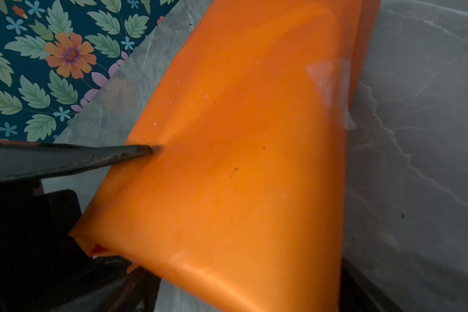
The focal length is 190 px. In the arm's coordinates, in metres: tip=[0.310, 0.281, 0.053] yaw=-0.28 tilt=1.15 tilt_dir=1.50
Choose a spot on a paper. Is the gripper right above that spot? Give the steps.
Paper: at (240, 140)
Where the gripper would land: (243, 268)
Gap right in the image ≈ 0.018 m
Gap up in the image ≈ 0.039 m
Image right, in the arm's axes = (cos(yaw), sin(yaw)) = (cos(-0.28), sin(-0.28)) = (0.961, -0.276)
Image up, in the arm's axes = (-sin(yaw), cos(yaw)) = (0.276, 0.961)
Move = gap right × image right + gap up × image up = 0.018 × (0.961, -0.276) + 0.039 × (0.276, 0.961) = (0.028, 0.033) m
Goal = tip + move = (0.310, 0.281) + (0.028, 0.033) = (0.338, 0.314) m
Length of the move = √(0.028² + 0.033²) = 0.043 m
Lined up (within 0.02 m)? 0.043 ≥ 0.02, so no
